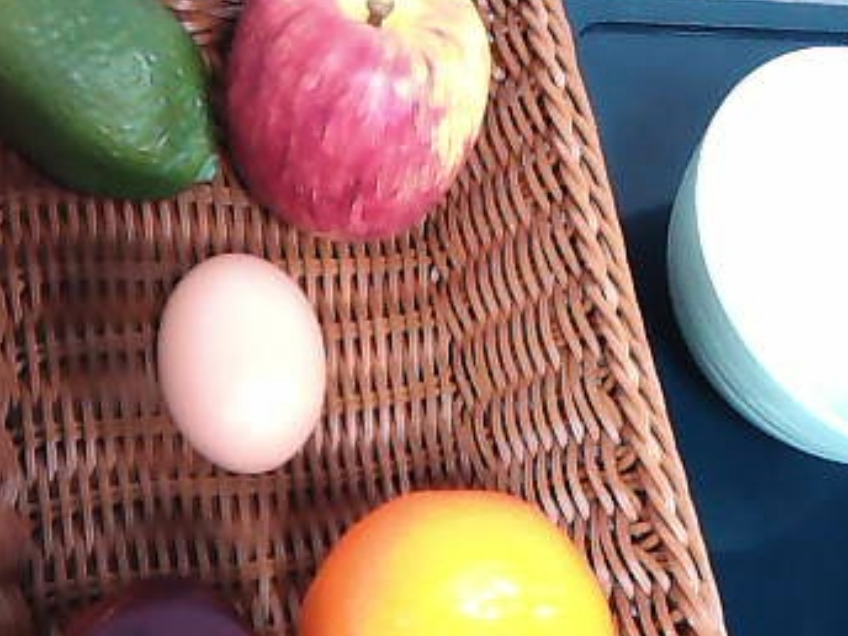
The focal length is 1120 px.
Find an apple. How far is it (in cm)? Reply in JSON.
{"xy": [358, 85], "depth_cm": 27.7}
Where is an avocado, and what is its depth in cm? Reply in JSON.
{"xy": [67, 55], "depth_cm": 27.5}
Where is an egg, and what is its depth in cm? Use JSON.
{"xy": [242, 361], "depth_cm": 28.0}
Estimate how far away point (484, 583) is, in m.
0.260
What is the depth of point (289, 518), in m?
0.315
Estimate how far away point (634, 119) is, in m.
0.404
